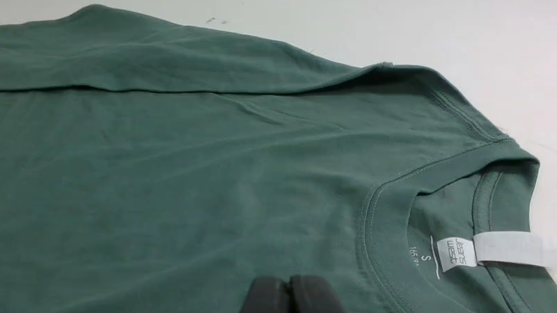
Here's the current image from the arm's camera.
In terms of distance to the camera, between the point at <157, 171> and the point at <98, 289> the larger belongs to the point at <157, 171>.
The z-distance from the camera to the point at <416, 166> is 0.387 metres.
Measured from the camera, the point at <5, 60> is 0.524 metres away.
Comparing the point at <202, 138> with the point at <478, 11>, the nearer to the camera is the point at <202, 138>.
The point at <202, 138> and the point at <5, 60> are 0.211 metres apart.
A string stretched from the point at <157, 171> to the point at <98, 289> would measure 0.102 metres.
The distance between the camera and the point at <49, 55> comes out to 0.541 metres.
